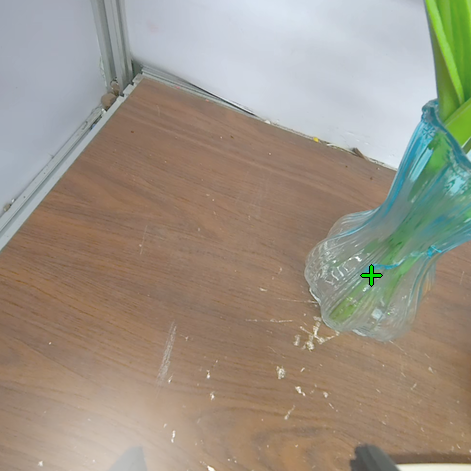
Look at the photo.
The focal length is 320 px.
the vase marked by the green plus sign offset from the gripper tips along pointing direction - 16.9cm.
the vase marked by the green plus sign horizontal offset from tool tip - 10.0cm to the right.
